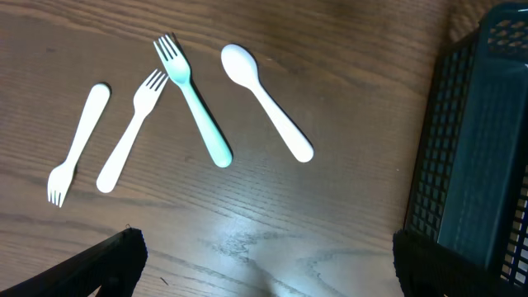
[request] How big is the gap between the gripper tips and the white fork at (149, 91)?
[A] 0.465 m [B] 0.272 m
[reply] B
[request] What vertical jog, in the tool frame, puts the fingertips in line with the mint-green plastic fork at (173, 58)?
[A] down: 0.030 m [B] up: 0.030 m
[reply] B
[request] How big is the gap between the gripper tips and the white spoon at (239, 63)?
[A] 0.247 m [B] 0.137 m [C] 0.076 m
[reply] A
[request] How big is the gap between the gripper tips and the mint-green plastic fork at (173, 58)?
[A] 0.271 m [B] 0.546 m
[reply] A
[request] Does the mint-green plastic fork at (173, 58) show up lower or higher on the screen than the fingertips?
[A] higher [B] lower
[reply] A
